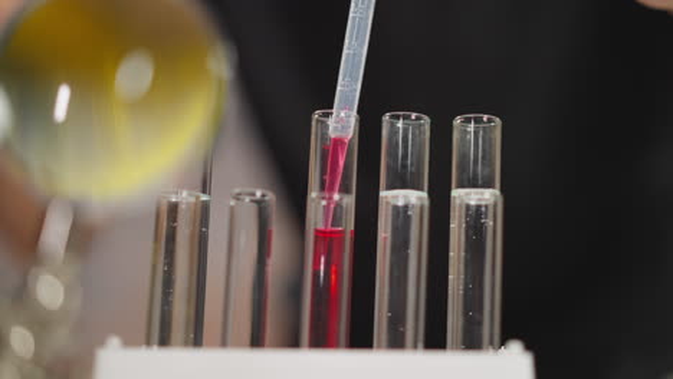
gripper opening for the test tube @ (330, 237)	16 mm.
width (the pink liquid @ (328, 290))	13 mm.
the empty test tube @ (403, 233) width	16 mm.
